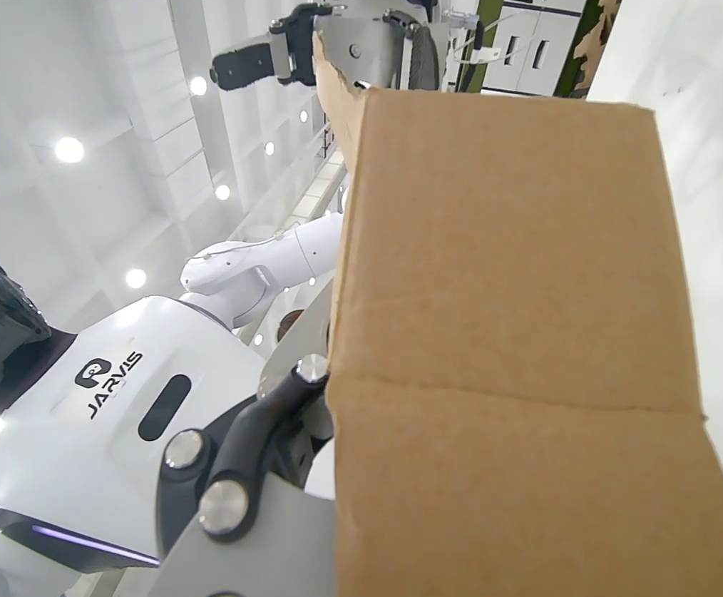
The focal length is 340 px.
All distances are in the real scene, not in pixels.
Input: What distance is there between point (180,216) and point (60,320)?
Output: 1.79 m
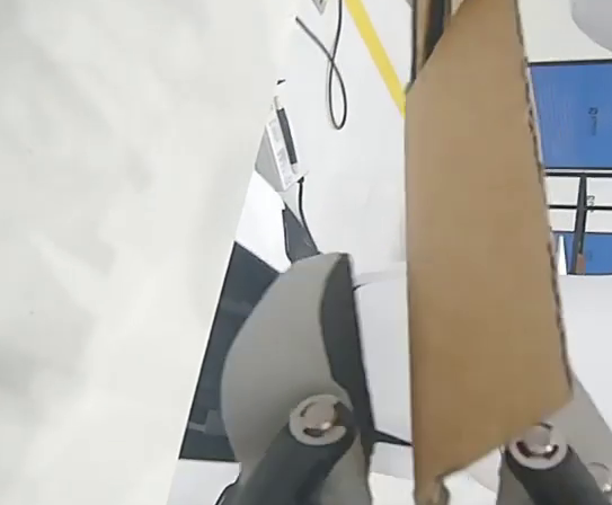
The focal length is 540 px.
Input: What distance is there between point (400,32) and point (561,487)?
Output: 2.36 m
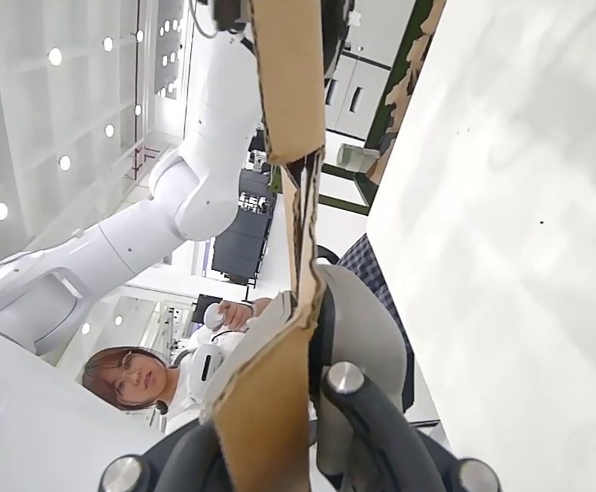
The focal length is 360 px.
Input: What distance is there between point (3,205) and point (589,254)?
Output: 5.74 m
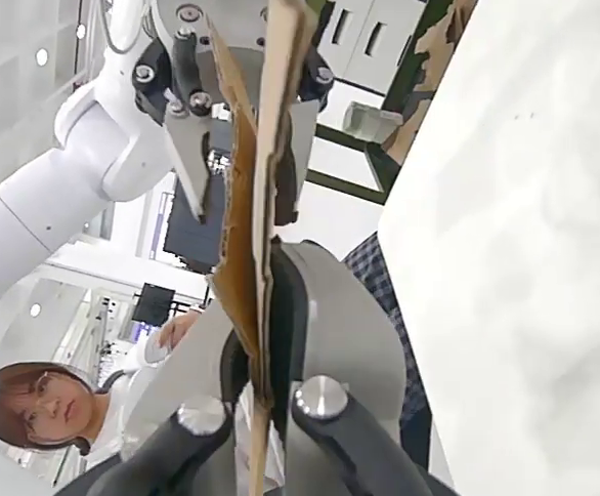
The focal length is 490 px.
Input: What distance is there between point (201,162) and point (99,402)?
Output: 0.95 m
